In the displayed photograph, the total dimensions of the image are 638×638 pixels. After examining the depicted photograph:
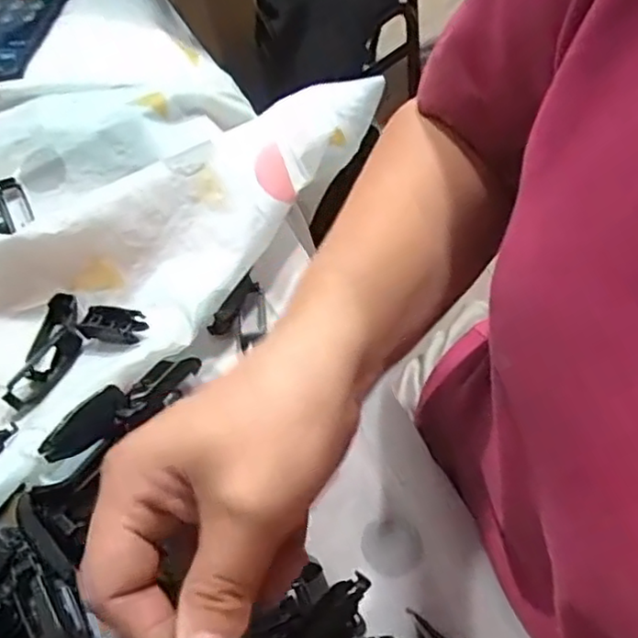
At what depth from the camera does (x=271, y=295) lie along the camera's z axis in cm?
41.1

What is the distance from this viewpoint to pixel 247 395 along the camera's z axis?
0.20 metres

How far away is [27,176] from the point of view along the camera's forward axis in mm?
458

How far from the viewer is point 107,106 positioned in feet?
1.58

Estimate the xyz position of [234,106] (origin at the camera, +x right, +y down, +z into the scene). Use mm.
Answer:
(-67, -164, 526)

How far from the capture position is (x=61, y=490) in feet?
1.01

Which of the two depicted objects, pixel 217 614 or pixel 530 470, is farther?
pixel 530 470

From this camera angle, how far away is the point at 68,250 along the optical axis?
392 millimetres

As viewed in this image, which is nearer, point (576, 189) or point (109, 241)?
point (576, 189)

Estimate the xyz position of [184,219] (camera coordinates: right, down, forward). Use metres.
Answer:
(-0.082, -0.058, 0.399)

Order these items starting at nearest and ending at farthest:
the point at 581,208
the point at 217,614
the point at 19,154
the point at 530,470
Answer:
the point at 217,614 < the point at 581,208 < the point at 530,470 < the point at 19,154

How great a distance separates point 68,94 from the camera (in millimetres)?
479

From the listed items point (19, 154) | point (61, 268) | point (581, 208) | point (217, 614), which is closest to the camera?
point (217, 614)

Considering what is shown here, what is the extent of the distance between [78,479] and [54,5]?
1.408ft

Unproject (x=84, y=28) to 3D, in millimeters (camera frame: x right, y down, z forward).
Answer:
(-181, -221, 523)

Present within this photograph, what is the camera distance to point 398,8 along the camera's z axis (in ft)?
3.51

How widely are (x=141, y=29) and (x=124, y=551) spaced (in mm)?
482

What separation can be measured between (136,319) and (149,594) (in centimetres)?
21.3

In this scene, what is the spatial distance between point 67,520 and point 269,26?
67.9cm

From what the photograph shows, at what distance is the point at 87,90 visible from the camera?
48.3cm

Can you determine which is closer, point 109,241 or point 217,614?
point 217,614

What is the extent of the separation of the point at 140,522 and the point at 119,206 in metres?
0.26

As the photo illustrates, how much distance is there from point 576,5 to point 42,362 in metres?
0.32
